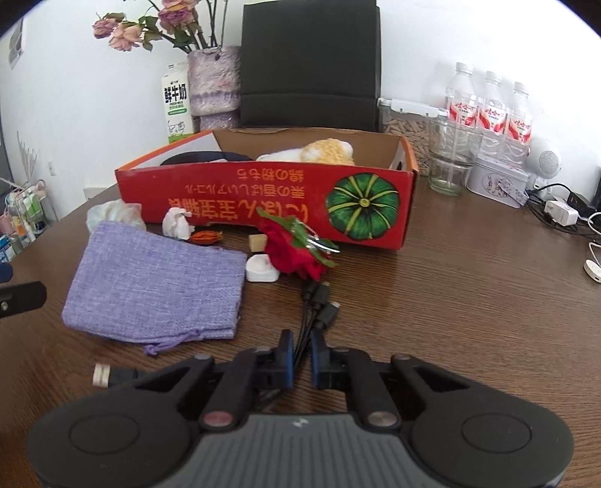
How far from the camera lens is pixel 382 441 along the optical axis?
48 millimetres

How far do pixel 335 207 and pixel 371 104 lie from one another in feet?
0.927

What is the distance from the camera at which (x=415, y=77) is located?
414mm

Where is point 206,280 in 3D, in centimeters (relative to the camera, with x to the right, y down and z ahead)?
(-7.3, 0.7, 20.5)

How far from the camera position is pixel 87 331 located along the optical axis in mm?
154

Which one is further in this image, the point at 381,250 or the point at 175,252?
the point at 381,250

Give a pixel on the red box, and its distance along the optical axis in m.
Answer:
(262, 195), 0.234 m

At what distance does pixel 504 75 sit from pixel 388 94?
0.256 meters

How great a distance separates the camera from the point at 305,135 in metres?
0.401

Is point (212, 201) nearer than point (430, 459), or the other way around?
point (430, 459)

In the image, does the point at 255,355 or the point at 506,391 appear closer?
the point at 255,355

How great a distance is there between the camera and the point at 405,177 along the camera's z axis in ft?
0.629

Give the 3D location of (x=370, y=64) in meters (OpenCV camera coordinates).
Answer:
(0.107, -0.324, 0.340)

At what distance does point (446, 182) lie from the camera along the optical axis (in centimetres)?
36.7

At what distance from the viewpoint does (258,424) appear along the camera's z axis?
0.054 m

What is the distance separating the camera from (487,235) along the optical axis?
0.285 m

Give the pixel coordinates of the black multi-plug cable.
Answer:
[313,319]

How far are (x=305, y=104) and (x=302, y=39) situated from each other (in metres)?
0.125

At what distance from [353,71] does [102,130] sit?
0.918 meters
